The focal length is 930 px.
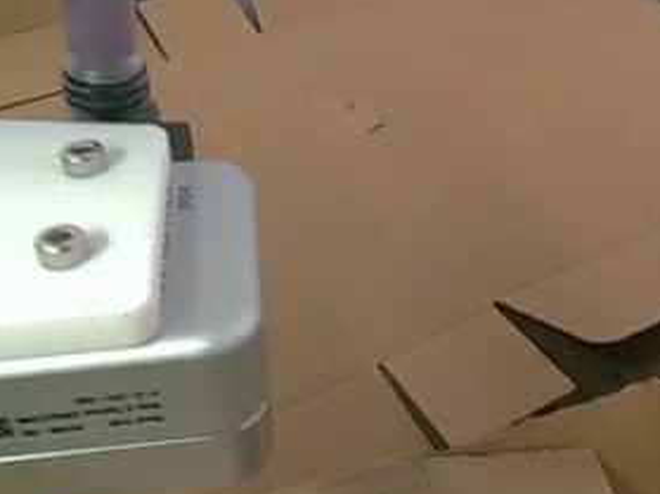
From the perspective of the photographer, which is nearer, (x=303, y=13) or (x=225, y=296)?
(x=225, y=296)

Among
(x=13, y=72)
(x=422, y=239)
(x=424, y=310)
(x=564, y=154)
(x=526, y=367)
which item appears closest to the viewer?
(x=526, y=367)

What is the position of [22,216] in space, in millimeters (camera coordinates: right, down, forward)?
(-36, -4, 112)

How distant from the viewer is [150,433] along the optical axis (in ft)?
0.348

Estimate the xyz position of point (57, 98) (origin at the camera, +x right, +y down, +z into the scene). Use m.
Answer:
(-0.151, -0.084, 0.528)

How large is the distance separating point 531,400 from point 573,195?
135mm

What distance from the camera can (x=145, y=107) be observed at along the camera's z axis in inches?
5.42

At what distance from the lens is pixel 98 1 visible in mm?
125

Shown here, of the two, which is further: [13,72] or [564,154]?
[13,72]

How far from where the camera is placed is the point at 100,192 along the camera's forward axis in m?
0.115

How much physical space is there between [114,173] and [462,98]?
411 mm

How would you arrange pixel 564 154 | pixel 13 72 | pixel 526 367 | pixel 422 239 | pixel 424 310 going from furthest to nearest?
1. pixel 13 72
2. pixel 564 154
3. pixel 422 239
4. pixel 424 310
5. pixel 526 367

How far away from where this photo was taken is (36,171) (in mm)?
120

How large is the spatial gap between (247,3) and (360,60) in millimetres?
156

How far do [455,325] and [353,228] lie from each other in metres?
0.076

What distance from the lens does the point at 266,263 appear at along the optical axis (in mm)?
425

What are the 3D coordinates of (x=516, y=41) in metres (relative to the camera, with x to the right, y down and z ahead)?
(0.114, -0.125, 0.551)

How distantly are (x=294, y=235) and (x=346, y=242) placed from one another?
0.083 feet

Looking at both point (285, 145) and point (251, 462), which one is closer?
point (251, 462)

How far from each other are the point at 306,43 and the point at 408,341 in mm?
235

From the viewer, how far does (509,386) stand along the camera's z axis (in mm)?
359

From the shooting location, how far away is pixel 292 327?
397 millimetres

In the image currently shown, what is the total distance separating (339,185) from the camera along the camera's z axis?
46.0 centimetres
